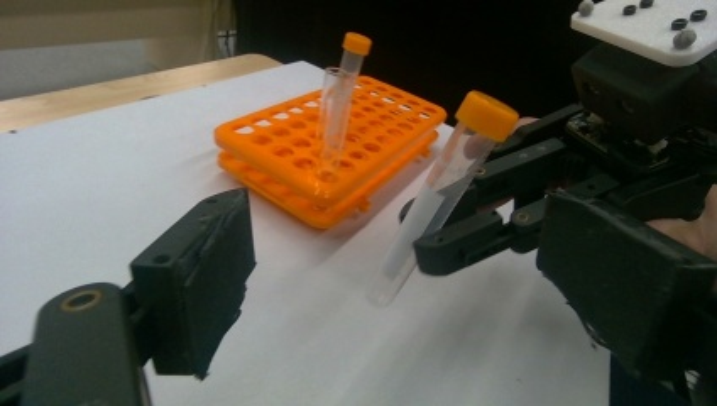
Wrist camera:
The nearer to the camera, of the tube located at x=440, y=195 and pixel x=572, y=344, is the tube located at x=440, y=195.
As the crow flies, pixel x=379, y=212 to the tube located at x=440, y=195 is 186 millimeters.
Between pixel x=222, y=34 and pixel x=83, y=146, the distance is 1615 millimeters.
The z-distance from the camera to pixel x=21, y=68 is 1734 millimeters.
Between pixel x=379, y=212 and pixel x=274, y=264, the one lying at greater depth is pixel x=379, y=212.
